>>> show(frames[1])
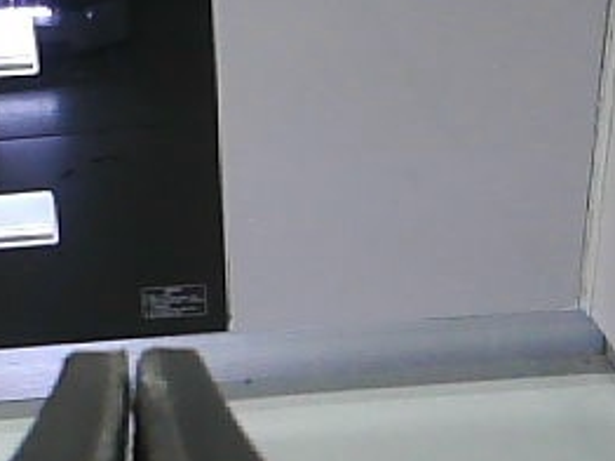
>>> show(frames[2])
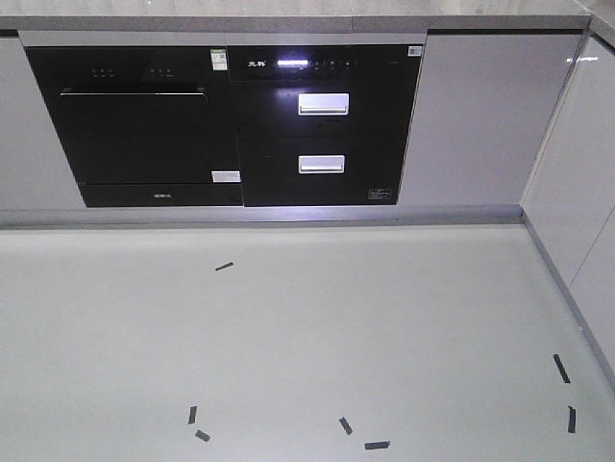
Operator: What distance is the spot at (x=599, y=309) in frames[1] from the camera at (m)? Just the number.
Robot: 1.59
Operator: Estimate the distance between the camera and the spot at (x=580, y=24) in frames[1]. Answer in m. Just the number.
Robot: 1.45
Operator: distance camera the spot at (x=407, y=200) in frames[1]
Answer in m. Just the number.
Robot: 1.54
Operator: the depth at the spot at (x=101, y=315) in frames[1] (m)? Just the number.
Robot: 1.57
